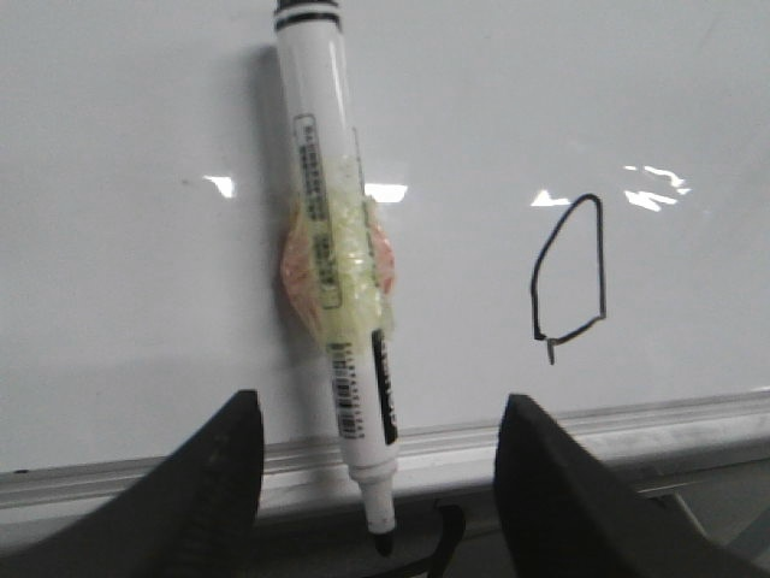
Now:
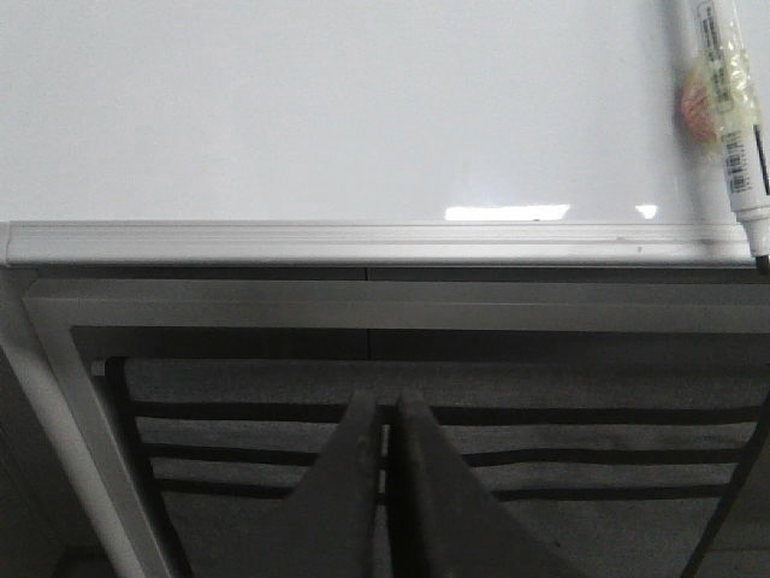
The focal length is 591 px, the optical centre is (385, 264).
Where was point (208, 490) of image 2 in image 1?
out of view
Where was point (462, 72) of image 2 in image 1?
out of view
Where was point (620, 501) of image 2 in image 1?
out of view
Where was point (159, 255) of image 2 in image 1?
out of view
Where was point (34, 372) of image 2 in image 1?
out of view
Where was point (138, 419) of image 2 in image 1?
out of view
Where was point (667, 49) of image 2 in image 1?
[262, 170]
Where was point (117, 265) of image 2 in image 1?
out of view
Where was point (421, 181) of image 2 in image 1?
out of view
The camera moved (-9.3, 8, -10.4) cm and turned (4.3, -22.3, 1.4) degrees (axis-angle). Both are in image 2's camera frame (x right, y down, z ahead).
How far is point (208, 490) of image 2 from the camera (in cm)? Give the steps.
Match in image 1: out of view, so can't triangulate
Estimated depth ~ 42.4 cm
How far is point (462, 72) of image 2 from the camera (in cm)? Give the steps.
Match in image 1: out of view, so can't triangulate
Estimated depth ~ 26.4 cm
